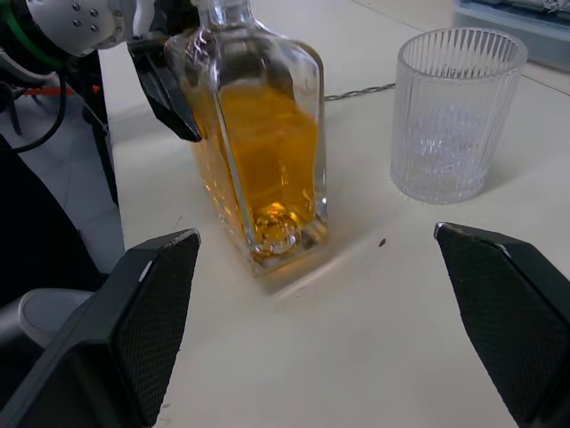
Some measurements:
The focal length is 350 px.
From the lens, the spot at pixel (x=211, y=23) is about 15.2 centimeters away.
From the lens, the spot at pixel (x=477, y=195) is about 24.4 centimeters away.
From the lens, the spot at pixel (x=213, y=120) is about 15.5 centimeters away.
From the lens, the spot at pixel (x=356, y=233) is about 23.8 centimeters away.
